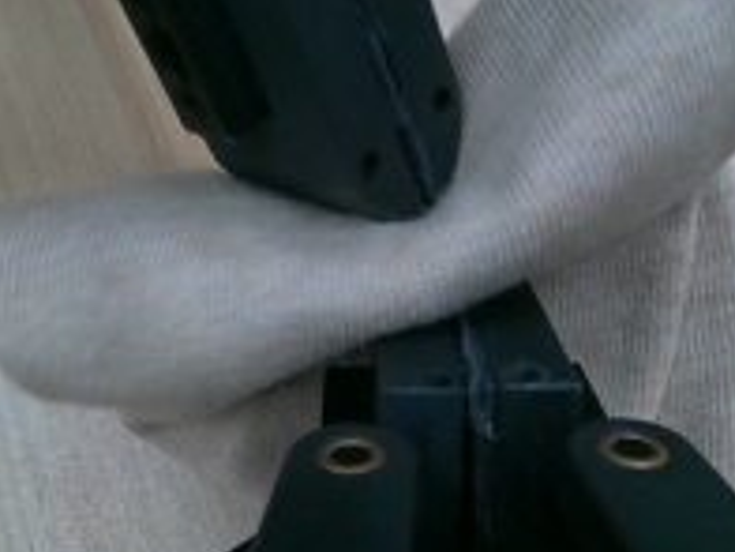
please estimate depth for the sock at (140, 302)
The sock at (140, 302) sits about 7.6 cm away.
The sock at (140, 302) to the spot at pixel (196, 155), how far?
Looks like 6.0 cm.
Work out how far the spot at pixel (489, 418) is from the camera's viewpoint.
6.3 cm, roughly.
the depth at the spot at pixel (20, 452)?
Maybe 11.6 cm.
